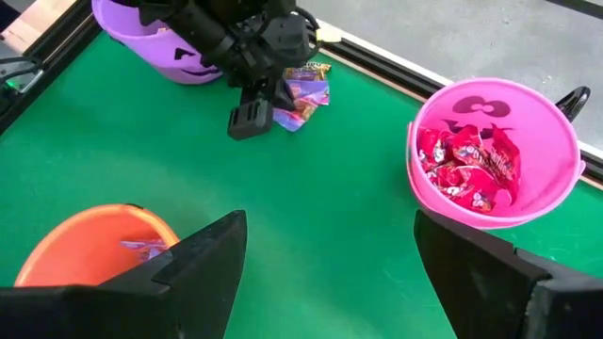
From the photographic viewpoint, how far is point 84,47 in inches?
21.78

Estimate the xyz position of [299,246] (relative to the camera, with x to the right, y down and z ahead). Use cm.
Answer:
(-0.9, 9.7, 39.4)

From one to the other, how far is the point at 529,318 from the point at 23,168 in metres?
0.654

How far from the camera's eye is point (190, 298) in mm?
65

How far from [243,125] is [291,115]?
0.392ft

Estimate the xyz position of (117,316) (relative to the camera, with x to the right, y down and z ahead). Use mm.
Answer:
(-27, 21, 44)

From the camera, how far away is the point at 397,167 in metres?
0.410

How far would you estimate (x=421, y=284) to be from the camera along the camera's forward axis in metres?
0.362

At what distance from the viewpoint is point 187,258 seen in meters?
0.070

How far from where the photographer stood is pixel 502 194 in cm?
33.4

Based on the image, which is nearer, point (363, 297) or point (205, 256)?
point (205, 256)

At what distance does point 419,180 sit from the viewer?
0.978 ft

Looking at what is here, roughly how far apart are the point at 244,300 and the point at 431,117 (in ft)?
1.027

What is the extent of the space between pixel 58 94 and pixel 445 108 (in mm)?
613

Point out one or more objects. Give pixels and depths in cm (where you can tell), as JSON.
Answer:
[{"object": "orange bucket", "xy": [89, 246], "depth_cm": 32.2}, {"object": "purple bucket", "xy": [154, 27]}, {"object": "pink bucket", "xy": [495, 150], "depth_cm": 35.2}]

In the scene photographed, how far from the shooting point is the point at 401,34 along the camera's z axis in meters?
1.482

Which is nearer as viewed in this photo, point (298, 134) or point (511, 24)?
point (298, 134)

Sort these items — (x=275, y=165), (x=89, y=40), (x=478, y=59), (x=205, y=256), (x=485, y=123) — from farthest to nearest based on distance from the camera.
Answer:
(x=478, y=59) > (x=89, y=40) > (x=275, y=165) > (x=485, y=123) > (x=205, y=256)
